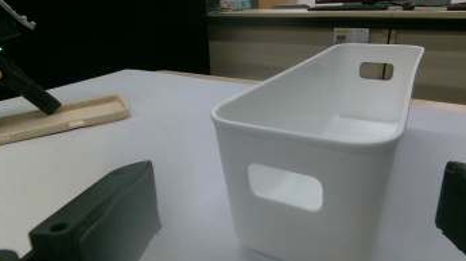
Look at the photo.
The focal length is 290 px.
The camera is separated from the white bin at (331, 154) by 12.5 cm.
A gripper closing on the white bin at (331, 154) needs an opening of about 8.7 cm.
